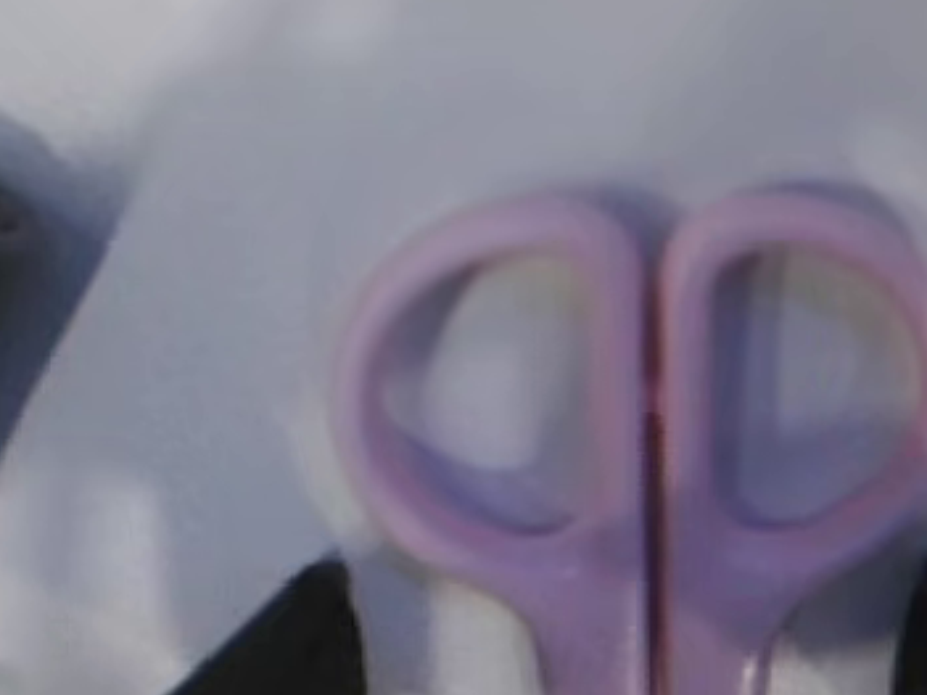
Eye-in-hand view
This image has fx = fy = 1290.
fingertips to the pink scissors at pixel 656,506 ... 12 mm
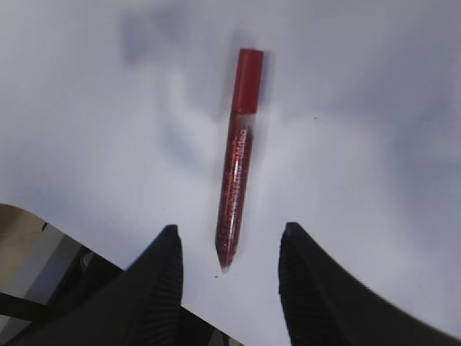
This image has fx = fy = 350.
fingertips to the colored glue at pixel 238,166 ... 77 mm
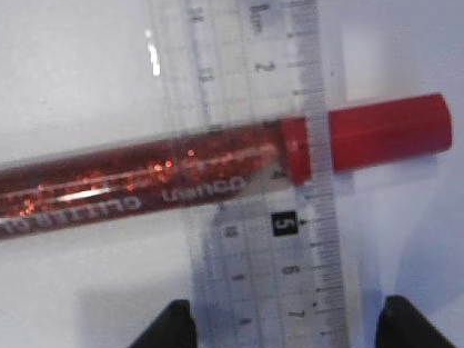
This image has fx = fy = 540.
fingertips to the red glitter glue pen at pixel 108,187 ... 46 mm
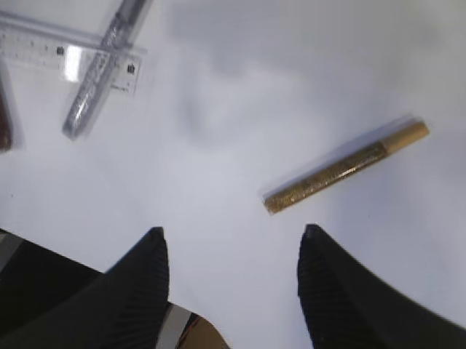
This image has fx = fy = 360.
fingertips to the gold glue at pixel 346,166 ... 166 mm
